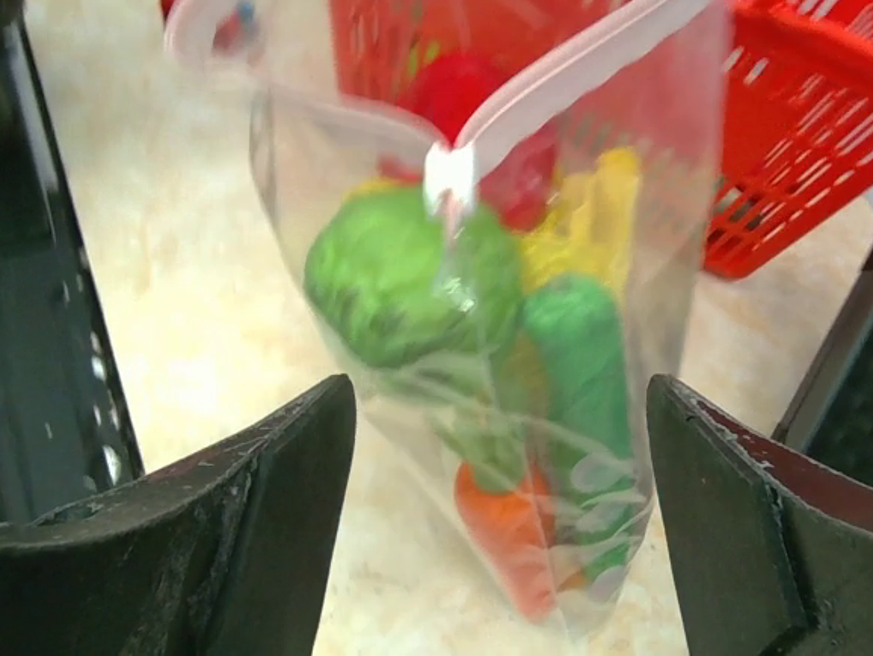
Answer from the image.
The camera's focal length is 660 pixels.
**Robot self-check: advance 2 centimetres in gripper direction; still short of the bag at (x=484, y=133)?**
Yes

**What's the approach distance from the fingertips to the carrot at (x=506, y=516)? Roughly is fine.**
I'd say 2 centimetres.

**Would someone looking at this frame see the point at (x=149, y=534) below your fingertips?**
Yes.

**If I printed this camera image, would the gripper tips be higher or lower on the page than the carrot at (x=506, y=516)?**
The gripper tips are higher in the camera image.

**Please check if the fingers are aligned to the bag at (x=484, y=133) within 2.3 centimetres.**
No

